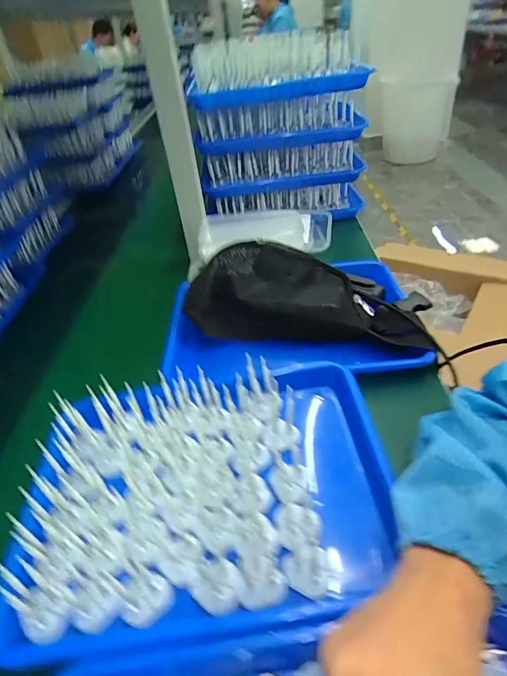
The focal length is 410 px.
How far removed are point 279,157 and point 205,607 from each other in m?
0.77

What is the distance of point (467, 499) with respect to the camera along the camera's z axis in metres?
0.28

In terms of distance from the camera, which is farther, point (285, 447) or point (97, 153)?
point (97, 153)

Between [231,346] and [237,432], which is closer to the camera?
[237,432]

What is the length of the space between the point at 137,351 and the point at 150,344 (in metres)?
0.04

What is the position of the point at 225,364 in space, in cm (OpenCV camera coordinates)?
(-4.0, 3.8, 57.8)

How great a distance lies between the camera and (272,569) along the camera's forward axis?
0.32 m

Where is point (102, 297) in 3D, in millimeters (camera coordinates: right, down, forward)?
(-336, -91, 906)

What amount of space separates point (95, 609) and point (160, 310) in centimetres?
60.7

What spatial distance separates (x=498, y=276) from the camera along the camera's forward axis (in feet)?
4.52

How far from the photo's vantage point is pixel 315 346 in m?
0.55

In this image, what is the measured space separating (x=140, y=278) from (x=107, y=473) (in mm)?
502

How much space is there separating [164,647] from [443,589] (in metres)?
0.19

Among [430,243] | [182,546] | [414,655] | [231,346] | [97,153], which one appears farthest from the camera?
[430,243]

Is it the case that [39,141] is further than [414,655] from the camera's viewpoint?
Yes

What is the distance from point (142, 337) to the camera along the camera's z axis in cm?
89.3

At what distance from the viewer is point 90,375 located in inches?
36.38

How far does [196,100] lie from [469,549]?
727mm

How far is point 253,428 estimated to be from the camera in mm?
431

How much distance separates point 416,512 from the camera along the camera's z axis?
298 millimetres

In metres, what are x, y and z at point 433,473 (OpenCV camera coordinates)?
(0.137, 0.104, 0.311)

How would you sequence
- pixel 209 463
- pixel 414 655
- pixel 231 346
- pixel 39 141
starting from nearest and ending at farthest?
pixel 414 655, pixel 209 463, pixel 231 346, pixel 39 141

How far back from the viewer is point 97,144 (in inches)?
48.85
